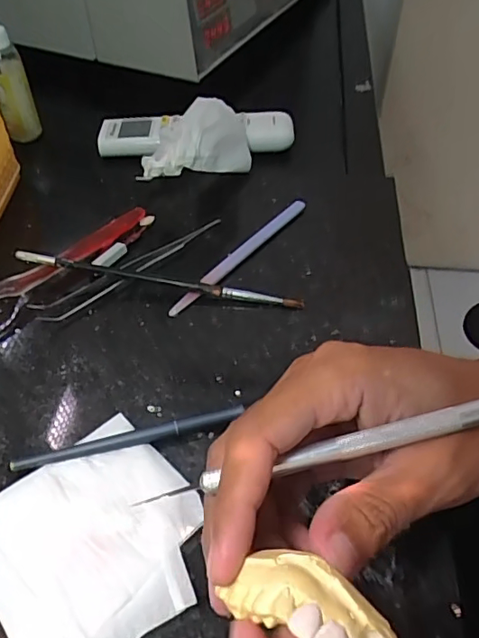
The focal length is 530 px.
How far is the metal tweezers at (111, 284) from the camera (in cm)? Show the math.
Opposite edges: (26, 308), (220, 221)
True size across the line of sight ≈ 14.3 cm
Size in pixels = √((220 − 26)² + (308 − 221)²) = 213 px
Distance = focal length × true size ÷ size in pixels = 530 × 14.3 ÷ 213 = 35.6 cm
